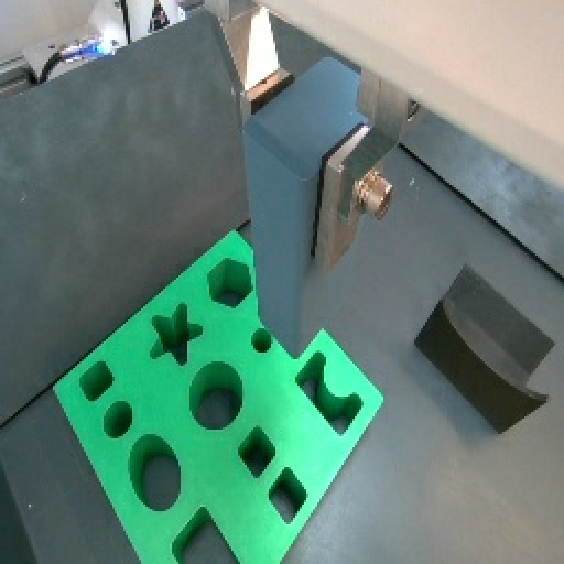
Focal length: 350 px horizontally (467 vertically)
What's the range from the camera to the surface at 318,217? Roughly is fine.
13 cm
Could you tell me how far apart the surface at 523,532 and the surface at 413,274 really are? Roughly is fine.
25 cm
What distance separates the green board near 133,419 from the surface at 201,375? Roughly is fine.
7 cm
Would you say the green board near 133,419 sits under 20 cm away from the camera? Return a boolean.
False
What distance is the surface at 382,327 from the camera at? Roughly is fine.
44 cm
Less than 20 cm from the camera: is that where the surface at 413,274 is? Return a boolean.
False
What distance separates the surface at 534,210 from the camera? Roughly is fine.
53 cm
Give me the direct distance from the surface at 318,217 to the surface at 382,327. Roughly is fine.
34 cm
